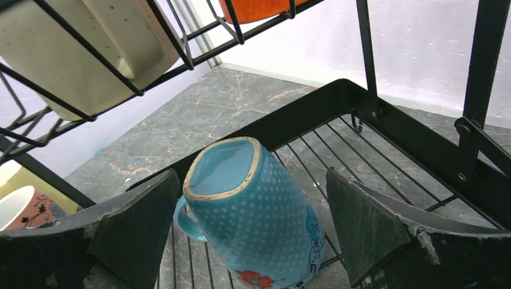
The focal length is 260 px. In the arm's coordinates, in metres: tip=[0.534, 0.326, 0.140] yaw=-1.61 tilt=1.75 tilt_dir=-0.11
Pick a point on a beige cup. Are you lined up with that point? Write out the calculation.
Beige cup: pixel (18, 177)
Where the gripper would land if it went straight down: (251, 174)
Error right in the image ≈ -0.353 m
Error up in the image ≈ 0.138 m
Image right, in the arm's axes = (cos(yaw), sin(yaw)) = (cos(-1.61), sin(-1.61)) = (-0.039, -0.999)
Image up, in the arm's axes = (-sin(yaw), cos(yaw)) = (0.999, -0.039)
Move = error right · image right + error up · image up = -0.353 · (-0.039, -0.999) + 0.138 · (0.999, -0.039) = (0.152, 0.347) m
Target = tip + move = (0.534, 0.326) + (0.152, 0.347) = (0.686, 0.673) m
Distance to move = √(0.152² + 0.347²) = 0.379 m
Lined up (within 0.02 m)? 0.379 ≥ 0.02, so no
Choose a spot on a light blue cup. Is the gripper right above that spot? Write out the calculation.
Light blue cup: pixel (258, 224)
Where the gripper would land if it went straight down: (251, 174)
Error right in the image ≈ -0.004 m
Error up in the image ≈ -0.017 m
Image right, in the arm's axes = (cos(yaw), sin(yaw)) = (cos(-1.61), sin(-1.61)) = (-0.039, -0.999)
Image up, in the arm's axes = (-sin(yaw), cos(yaw)) = (0.999, -0.039)
Move = error right · image right + error up · image up = -0.004 · (-0.039, -0.999) + (-0.017) · (0.999, -0.039) = (-0.017, 0.005) m
Target = tip + move = (0.534, 0.326) + (-0.017, 0.005) = (0.517, 0.331) m
Distance to move = √((-0.017)² + 0.005²) = 0.018 m
Lined up (within 0.02 m)? 0.018 < 0.02, so yes
